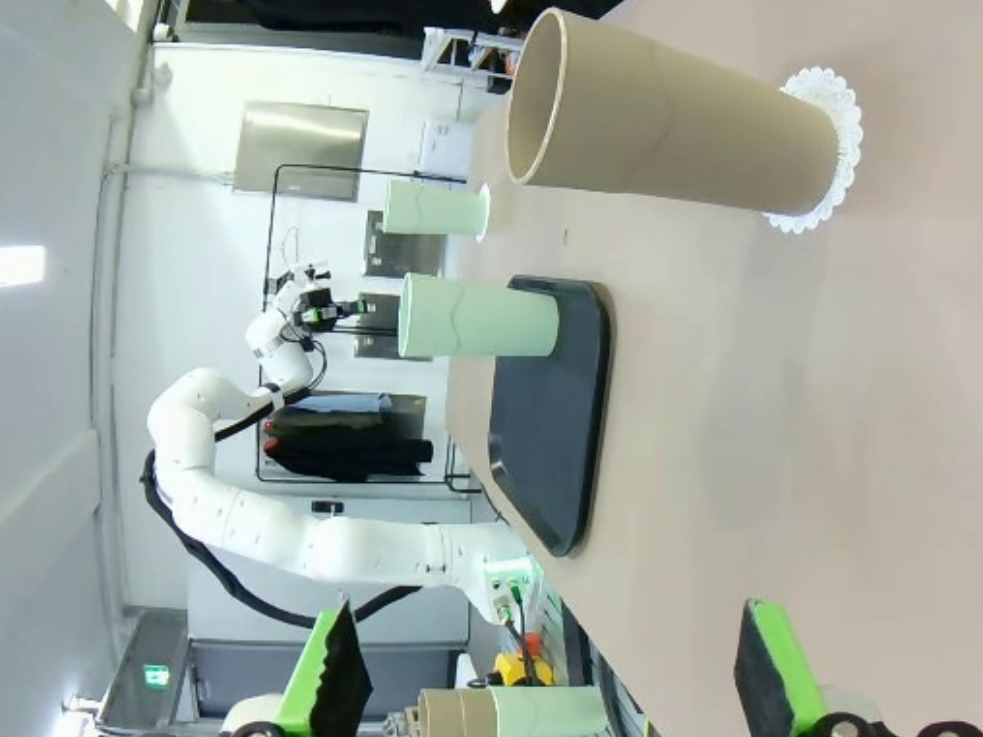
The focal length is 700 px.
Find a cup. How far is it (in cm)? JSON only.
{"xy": [447, 320], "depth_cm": 67.7}
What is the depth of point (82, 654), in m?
3.42
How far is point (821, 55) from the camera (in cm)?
33.2
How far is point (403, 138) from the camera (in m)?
4.18
